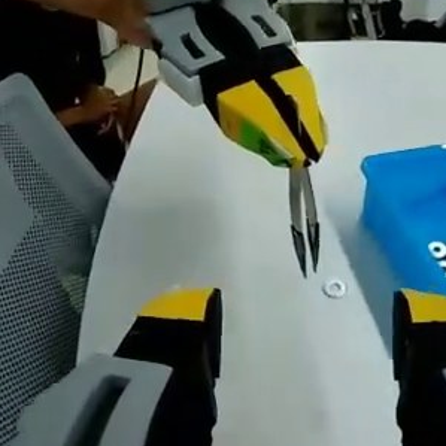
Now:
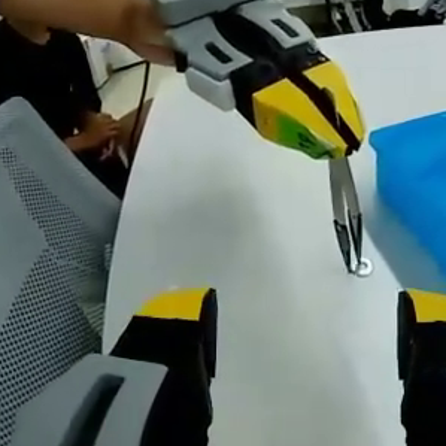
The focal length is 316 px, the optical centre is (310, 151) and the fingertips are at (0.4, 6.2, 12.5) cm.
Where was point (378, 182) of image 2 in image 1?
[363, 209]
